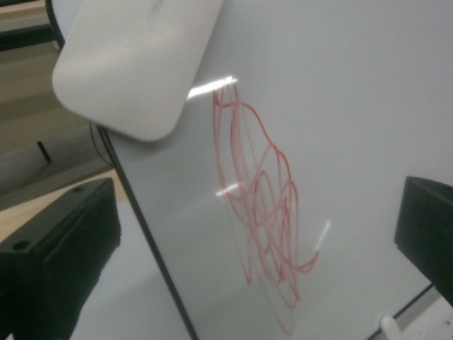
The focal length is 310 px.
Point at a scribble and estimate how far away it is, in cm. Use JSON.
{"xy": [261, 194], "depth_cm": 19.3}
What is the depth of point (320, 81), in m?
0.213
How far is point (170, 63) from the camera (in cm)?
17.4
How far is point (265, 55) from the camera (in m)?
0.197
